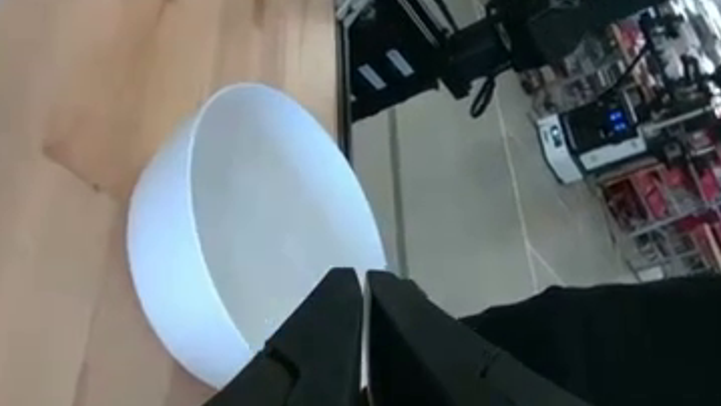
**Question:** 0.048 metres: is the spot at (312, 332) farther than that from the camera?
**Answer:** yes

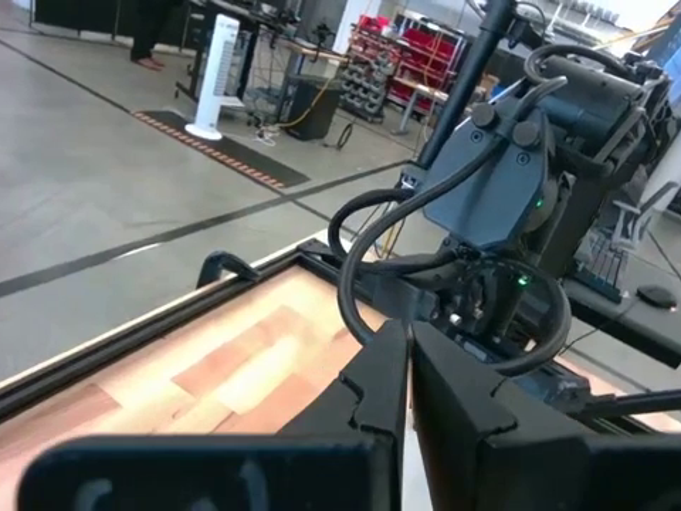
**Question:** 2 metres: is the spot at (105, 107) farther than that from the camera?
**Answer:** yes

